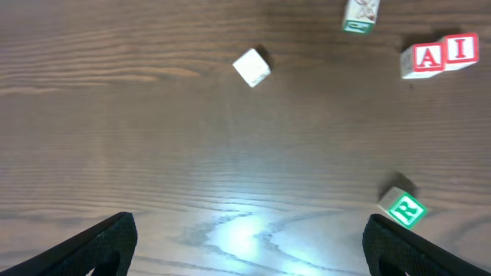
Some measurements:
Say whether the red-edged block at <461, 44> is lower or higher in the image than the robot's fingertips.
higher
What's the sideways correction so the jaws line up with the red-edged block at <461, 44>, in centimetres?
right 21.8 cm
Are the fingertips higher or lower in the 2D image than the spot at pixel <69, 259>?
higher
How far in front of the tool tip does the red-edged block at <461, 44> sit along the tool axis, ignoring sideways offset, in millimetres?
approx. 197 mm
